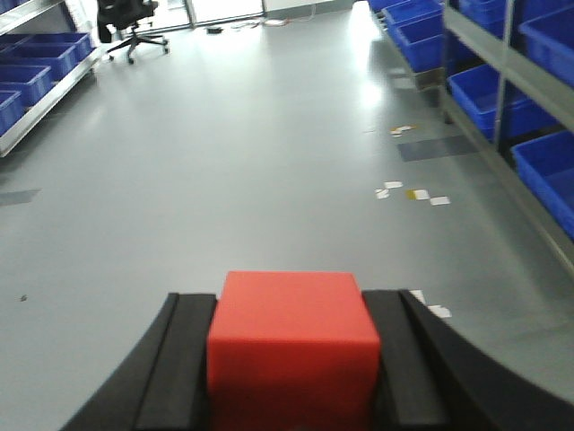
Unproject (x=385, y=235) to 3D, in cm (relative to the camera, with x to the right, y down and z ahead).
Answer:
(36.5, 12.9, 163.5)

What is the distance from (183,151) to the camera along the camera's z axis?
247.7 centimetres

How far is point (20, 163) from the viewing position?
105.58 inches

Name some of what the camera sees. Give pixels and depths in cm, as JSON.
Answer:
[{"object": "floor", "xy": [224, 162], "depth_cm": 230.6}, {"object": "cube", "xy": [291, 355], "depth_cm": 8.9}]

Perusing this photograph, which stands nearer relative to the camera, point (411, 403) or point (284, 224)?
point (411, 403)

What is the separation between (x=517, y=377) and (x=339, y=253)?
1.530m

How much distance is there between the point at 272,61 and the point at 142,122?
46.63 inches

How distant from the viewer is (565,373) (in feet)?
3.643

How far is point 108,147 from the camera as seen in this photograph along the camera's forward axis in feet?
8.781

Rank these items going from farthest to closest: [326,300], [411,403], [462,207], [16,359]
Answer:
[462,207] > [16,359] > [326,300] > [411,403]

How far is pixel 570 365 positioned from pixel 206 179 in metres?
1.627

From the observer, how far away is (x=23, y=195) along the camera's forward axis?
2.348 m

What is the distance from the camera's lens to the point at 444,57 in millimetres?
2078

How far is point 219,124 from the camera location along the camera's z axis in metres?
2.704

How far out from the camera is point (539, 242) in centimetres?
147.8

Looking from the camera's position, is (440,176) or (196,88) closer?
(440,176)

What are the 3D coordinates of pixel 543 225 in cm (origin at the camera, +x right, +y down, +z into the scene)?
(78.2, 7.6, 136.1)

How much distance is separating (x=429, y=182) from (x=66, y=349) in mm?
1478
